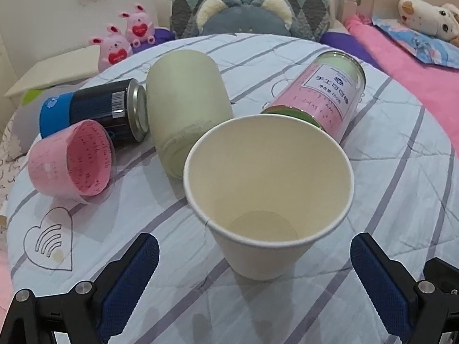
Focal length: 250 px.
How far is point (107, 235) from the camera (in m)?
0.164
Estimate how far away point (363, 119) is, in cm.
25.9
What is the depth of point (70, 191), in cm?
15.0
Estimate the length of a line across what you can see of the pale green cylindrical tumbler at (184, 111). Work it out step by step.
True size ≈ 7.0 cm
Opposite edges: (148, 124), (228, 96)
Apparent size = √((228 − 148)² + (124 − 96)²) = 85 px
